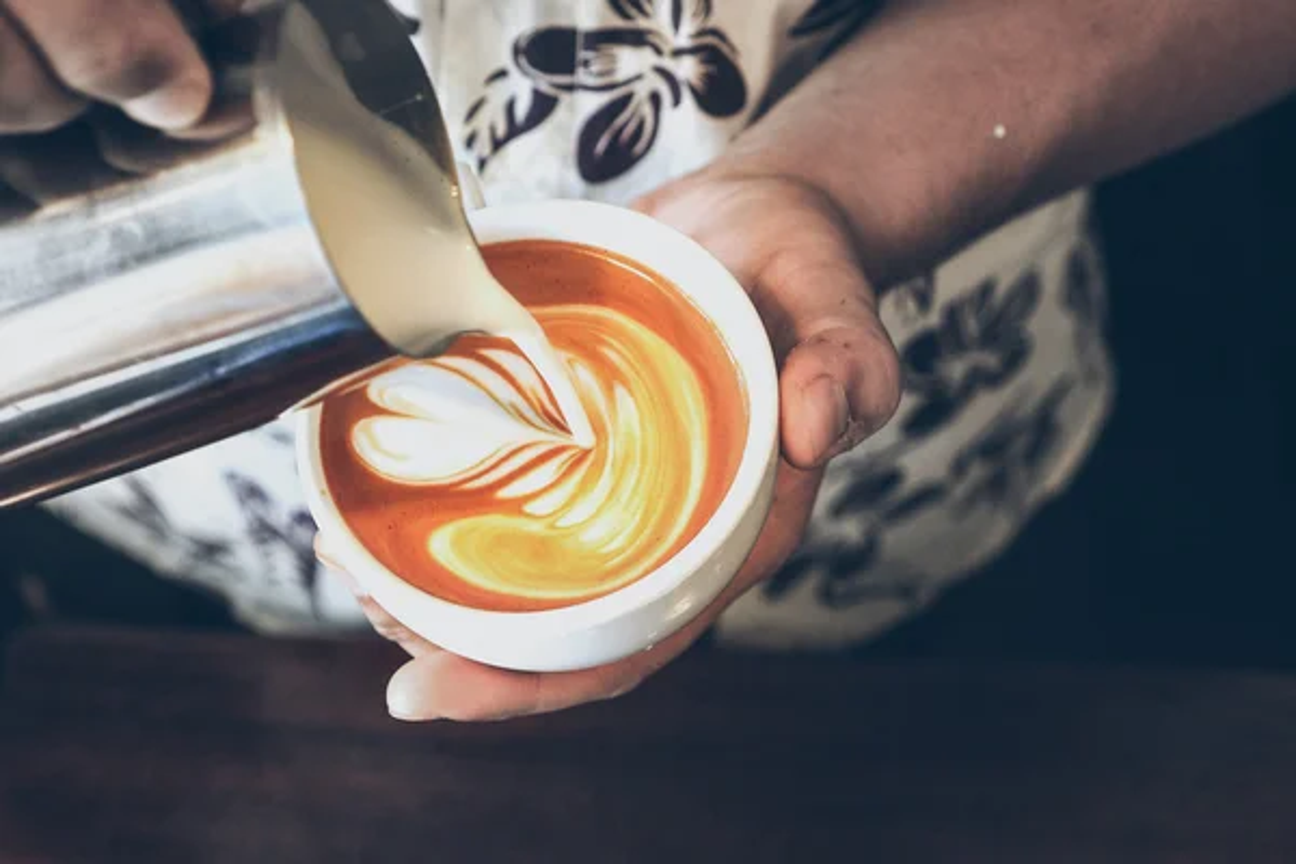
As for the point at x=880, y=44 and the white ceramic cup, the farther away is the point at x=880, y=44.
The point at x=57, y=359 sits 407 millimetres from the camera.
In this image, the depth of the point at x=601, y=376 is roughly 509 millimetres.
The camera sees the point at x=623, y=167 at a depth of 554 millimetres.
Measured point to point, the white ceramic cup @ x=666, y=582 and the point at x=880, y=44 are 199 millimetres apart.
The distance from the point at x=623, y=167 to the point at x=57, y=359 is 194 millimetres.
